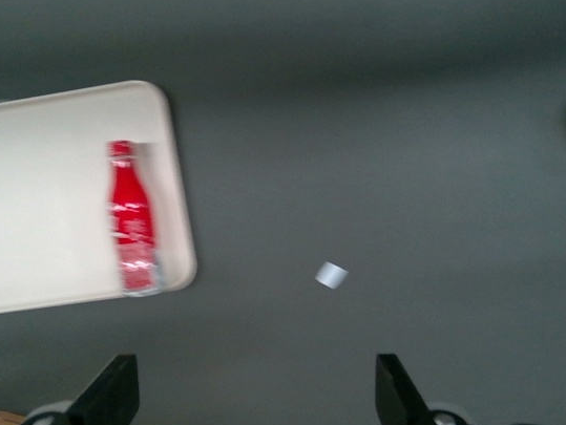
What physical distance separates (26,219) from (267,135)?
1.115 feet

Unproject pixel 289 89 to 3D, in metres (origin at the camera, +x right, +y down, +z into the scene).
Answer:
(0.008, -0.155, 0.515)

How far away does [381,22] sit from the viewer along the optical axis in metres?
0.506

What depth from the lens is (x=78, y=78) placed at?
51.5 cm

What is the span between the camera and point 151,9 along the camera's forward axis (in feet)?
1.664

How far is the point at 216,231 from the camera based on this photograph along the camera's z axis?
53.2 centimetres

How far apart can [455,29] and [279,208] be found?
31.1 cm

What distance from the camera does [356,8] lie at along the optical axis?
50.5 cm

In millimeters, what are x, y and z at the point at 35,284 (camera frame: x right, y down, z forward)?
(-338, 99, 540)

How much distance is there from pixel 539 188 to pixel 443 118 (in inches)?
6.11

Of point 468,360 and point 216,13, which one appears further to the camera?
point 468,360

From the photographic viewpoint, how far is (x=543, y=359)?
1.789 feet

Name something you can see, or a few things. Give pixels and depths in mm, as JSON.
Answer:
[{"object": "small white scrap", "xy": [330, 274], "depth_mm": 535}]

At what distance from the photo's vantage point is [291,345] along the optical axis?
0.545 m

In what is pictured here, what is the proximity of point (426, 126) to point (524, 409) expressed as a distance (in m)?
0.414

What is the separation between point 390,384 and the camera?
0.118 metres

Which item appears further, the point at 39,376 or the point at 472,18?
the point at 39,376
